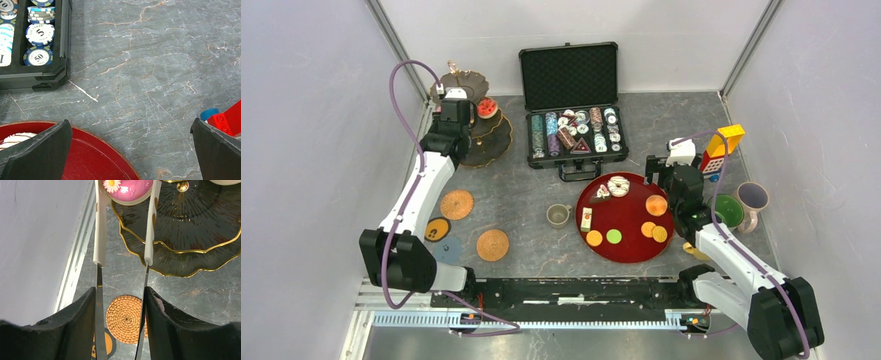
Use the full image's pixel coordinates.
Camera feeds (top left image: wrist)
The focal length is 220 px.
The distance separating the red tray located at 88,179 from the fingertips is 6.0 in.
